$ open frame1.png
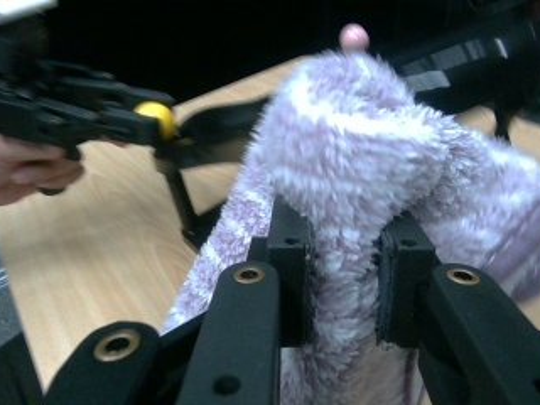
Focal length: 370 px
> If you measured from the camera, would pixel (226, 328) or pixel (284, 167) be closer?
Weighing pixel (226, 328) against pixel (284, 167) for camera distance, the nearer is pixel (226, 328).
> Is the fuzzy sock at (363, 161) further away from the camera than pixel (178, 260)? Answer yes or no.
No.
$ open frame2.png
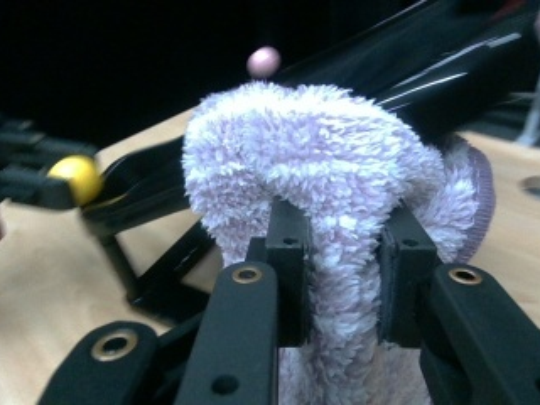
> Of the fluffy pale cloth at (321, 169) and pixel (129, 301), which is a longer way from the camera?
Of the two, the fluffy pale cloth at (321, 169) and pixel (129, 301), the farther is pixel (129, 301).
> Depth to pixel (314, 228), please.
The photo places pixel (314, 228) at a depth of 0.092 metres.
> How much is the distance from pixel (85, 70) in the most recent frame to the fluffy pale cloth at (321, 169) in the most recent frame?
Measured in 3D, the distance from pixel (85, 70) in the most recent frame to the fluffy pale cloth at (321, 169) in the most recent frame is 1.202 metres.
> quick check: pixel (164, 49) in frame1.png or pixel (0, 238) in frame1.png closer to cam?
Of pixel (164, 49) in frame1.png and pixel (0, 238) in frame1.png, nearest the camera position is pixel (0, 238) in frame1.png.
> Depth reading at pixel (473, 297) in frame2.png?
Pixel (473, 297) in frame2.png lies at roughly 0.062 metres from the camera.
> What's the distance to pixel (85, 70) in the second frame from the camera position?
The distance from the camera to pixel (85, 70) in the second frame is 1.095 metres.
